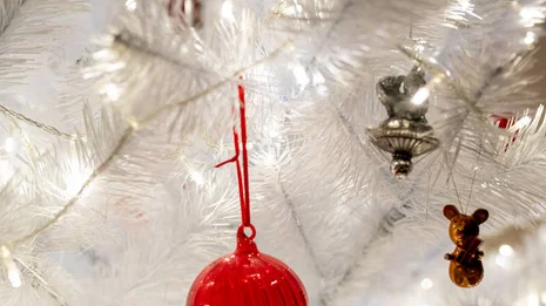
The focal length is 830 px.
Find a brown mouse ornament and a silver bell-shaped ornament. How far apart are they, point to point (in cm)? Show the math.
Brown mouse ornament: pixel (465, 246), depth ≈ 61.0 cm
Silver bell-shaped ornament: pixel (404, 122), depth ≈ 55.9 cm
Offset across the image ≈ 10.1 cm
Depth offset = 61.0 − 55.9 = 5.1 cm
Distance = √(offset across the image² + depth offset²) = √(10.1² + 5.1²) = 11.3 cm
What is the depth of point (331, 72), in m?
0.545
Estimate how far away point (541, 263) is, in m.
0.797
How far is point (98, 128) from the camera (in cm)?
56.8
